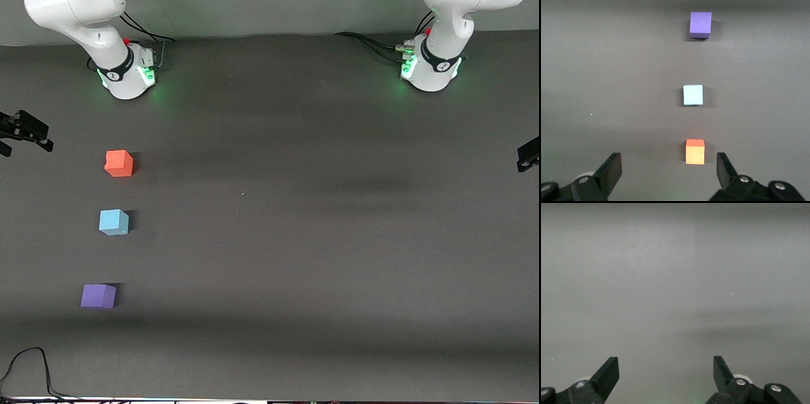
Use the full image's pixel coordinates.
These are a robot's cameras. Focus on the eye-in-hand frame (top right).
Checking: how far is the orange block at (694,151) from my camera right now in cm?
52.7 centimeters
distance camera the purple block at (700,24)
Answer in cm.
47.2 centimeters
Identify whichever of the blue block at (693,94) and the spot at (600,145) lies farther from the camera.
The spot at (600,145)
How far away does the spot at (675,136) sit from the point where this was shot in cm?
59.0 centimeters
